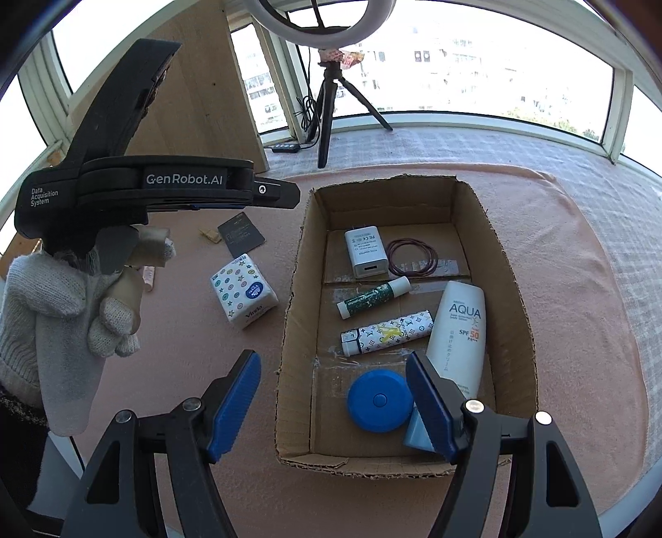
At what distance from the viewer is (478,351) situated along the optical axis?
16.7 centimetres

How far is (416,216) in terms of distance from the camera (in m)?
0.28

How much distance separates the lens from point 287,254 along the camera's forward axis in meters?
0.31

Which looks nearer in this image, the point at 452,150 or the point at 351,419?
the point at 351,419

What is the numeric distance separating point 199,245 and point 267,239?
0.13 m

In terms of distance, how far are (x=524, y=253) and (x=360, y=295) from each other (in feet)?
0.68

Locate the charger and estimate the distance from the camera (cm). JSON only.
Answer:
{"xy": [366, 253], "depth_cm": 24.2}

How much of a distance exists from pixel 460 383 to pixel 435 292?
0.10m

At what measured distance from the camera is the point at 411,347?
209mm

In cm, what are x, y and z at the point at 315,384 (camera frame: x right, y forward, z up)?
(-1.4, 20.7, -8.3)

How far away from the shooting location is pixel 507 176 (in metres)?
0.31

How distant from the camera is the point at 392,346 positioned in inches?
8.40

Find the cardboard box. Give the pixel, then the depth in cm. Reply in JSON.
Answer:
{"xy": [513, 290], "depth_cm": 15.9}

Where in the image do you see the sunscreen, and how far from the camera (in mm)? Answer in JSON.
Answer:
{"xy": [459, 331], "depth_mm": 177}

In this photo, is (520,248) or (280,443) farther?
(520,248)

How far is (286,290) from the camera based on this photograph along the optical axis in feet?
0.91

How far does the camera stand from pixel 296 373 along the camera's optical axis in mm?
179

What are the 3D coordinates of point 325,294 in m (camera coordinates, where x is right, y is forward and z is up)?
(-0.007, 0.258, -0.008)

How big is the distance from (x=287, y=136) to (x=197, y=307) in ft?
1.42

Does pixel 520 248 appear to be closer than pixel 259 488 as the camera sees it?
No
